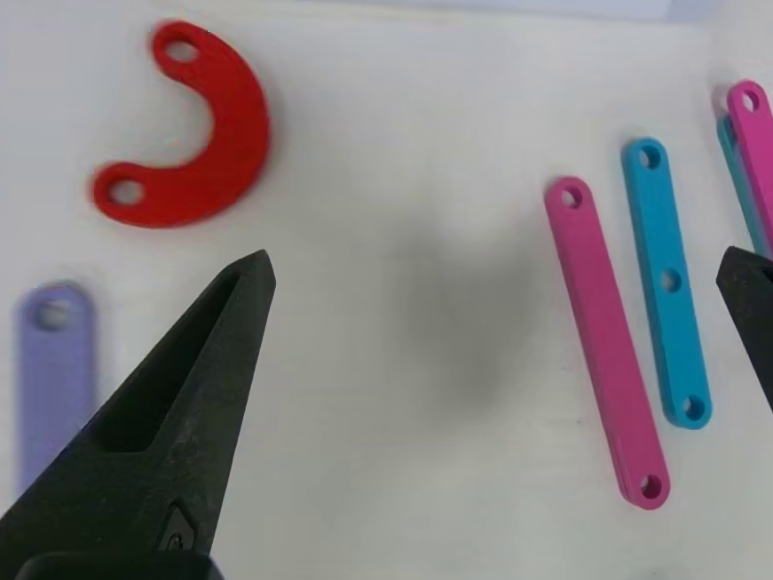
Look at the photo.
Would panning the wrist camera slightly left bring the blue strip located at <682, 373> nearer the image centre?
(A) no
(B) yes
A
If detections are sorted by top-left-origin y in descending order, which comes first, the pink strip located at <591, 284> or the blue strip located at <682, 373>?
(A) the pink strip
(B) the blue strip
B
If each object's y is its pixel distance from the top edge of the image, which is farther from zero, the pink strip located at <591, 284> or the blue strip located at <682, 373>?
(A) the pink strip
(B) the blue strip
B
